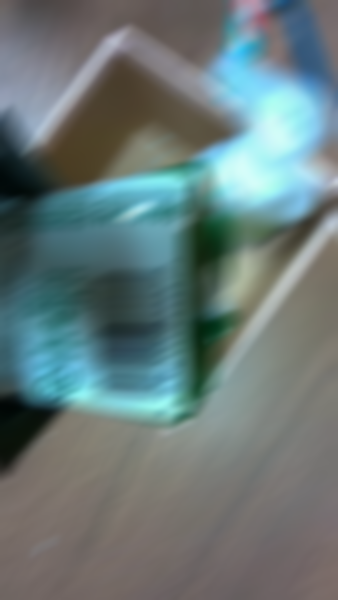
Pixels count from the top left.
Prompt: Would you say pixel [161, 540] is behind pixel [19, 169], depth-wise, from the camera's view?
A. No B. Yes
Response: B

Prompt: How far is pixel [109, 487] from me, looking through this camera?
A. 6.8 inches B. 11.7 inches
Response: B

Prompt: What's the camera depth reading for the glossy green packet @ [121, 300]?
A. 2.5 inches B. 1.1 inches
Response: A

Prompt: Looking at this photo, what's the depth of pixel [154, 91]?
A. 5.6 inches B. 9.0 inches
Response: B

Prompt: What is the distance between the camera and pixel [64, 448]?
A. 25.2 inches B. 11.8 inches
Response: B

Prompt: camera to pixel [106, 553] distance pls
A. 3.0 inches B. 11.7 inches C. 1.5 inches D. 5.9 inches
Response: B

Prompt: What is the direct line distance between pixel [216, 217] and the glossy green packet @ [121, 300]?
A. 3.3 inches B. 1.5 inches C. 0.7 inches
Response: B

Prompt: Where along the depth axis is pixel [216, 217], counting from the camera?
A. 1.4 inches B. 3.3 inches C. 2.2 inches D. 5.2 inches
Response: B

